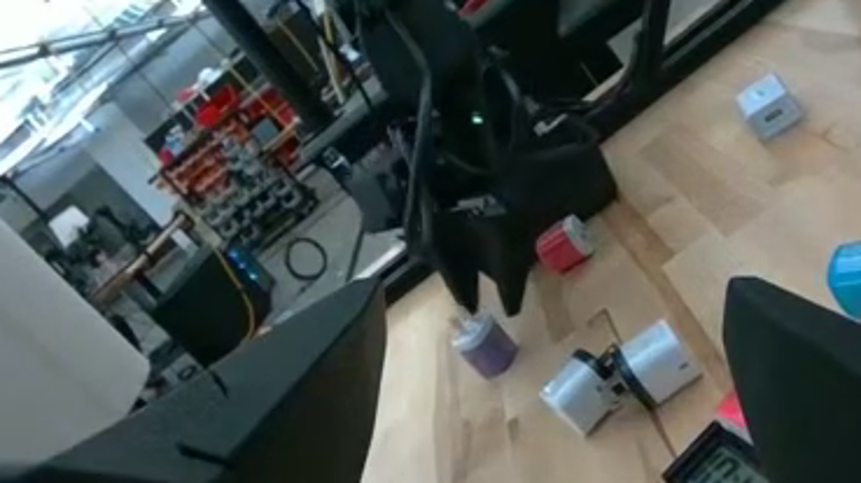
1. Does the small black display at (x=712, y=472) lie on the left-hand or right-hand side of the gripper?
For the small black display at (x=712, y=472), it's right.
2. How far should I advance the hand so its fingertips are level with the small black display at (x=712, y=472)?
15.0 cm or so.
